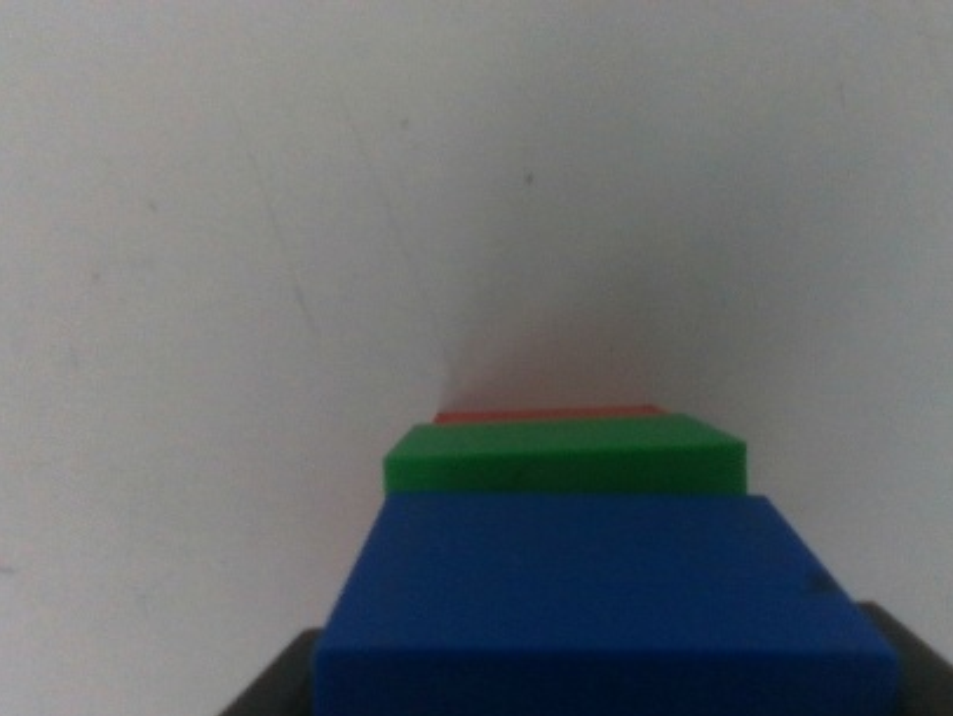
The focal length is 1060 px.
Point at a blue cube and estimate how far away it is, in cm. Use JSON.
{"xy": [609, 670], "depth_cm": 9.5}
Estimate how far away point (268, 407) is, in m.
0.237
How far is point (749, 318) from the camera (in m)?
0.236
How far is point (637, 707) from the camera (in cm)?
9.4
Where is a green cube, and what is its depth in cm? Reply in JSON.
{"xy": [660, 454], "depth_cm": 17.1}
